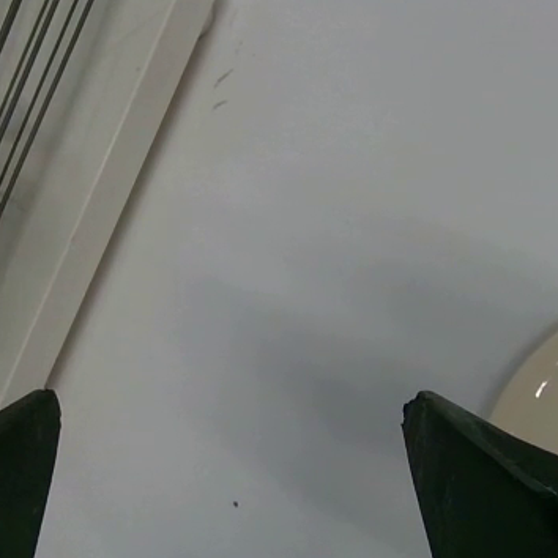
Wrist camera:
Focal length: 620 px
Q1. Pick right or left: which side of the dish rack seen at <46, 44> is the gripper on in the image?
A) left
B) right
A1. B) right

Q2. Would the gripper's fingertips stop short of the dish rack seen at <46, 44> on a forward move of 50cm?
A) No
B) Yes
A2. A) No

